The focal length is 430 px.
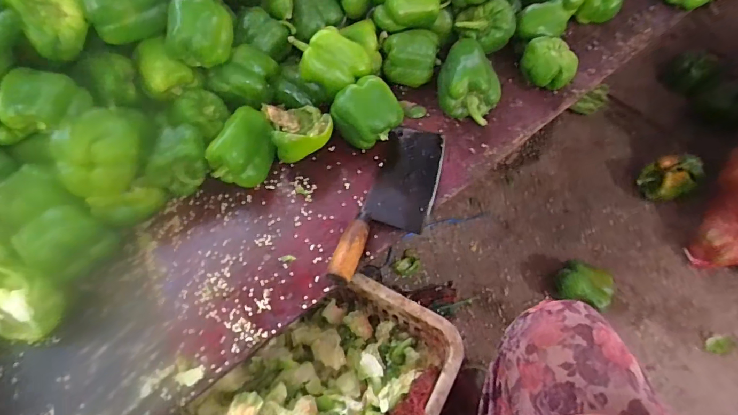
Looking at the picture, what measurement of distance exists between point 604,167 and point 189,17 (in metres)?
0.94

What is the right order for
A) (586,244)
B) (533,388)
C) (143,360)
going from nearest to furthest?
1. (533,388)
2. (143,360)
3. (586,244)

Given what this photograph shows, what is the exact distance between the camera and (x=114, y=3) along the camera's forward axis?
566 millimetres

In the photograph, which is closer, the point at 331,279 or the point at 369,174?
the point at 331,279

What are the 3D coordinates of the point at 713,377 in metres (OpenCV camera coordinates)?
(0.586, 0.291, 0.724)

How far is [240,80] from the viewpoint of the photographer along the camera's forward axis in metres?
0.64

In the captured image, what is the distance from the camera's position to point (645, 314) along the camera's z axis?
82.2cm

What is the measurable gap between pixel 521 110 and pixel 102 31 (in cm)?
62.3

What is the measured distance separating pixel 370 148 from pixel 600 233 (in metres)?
0.59

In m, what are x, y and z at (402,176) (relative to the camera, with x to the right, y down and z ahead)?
(0.048, -0.045, 0.614)

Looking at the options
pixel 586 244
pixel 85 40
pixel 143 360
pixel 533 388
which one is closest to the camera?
pixel 533 388

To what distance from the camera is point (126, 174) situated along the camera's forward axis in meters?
0.55

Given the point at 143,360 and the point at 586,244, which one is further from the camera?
the point at 586,244

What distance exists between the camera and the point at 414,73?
0.67 metres

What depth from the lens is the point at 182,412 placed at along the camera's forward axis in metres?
0.56

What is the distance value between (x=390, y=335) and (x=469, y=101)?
0.36 metres

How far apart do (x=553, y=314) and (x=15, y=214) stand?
627mm

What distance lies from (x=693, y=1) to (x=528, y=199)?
47.7cm

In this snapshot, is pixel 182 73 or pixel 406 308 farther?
pixel 182 73

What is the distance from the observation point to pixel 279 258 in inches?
22.13

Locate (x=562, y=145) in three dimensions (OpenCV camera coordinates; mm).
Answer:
(490, -158, 1077)

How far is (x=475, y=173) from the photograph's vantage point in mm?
631

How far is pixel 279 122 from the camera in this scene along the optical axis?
64.7 cm
